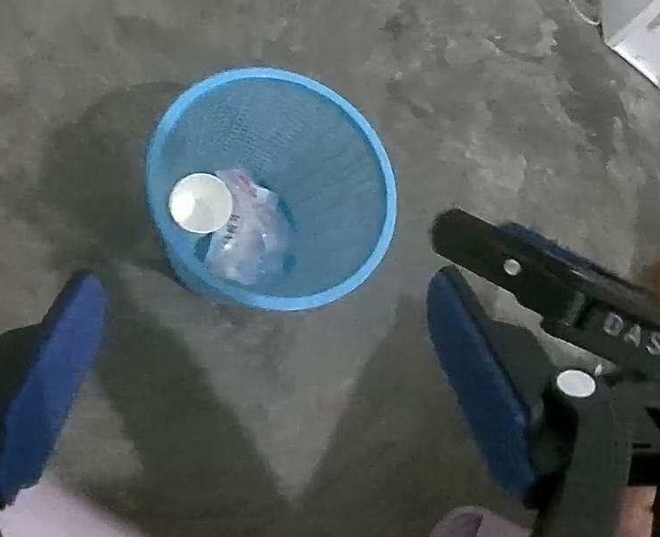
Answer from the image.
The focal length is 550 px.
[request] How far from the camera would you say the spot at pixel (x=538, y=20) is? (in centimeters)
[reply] 106.5 cm
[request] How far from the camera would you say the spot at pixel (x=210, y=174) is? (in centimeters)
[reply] 64.2 cm
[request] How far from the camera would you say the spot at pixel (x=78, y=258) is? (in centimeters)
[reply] 60.7 cm
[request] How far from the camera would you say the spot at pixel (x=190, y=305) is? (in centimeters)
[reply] 64.9 cm
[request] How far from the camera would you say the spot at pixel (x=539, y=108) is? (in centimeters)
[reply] 98.1 cm
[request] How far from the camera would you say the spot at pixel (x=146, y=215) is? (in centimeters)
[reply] 65.1 cm
